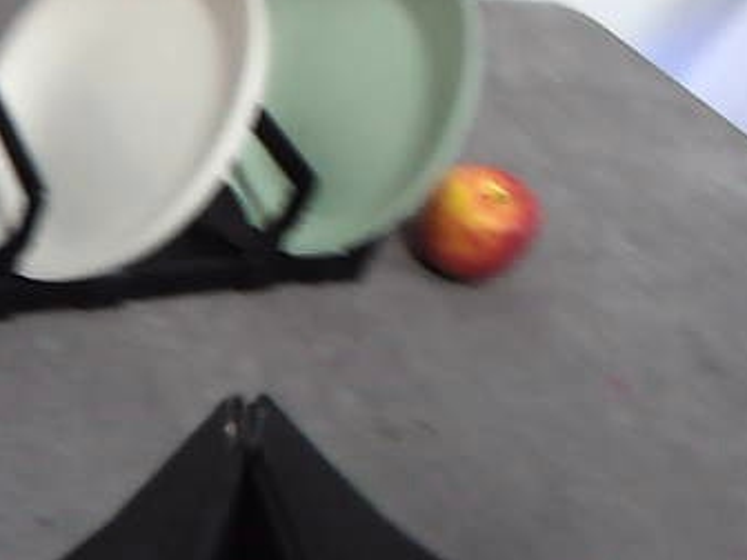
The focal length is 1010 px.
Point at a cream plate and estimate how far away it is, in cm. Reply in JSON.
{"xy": [125, 98], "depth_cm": 54.0}
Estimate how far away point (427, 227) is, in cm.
64.2
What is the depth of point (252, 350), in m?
0.545
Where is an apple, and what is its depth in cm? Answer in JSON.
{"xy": [474, 221], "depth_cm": 61.9}
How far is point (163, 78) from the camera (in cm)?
52.9
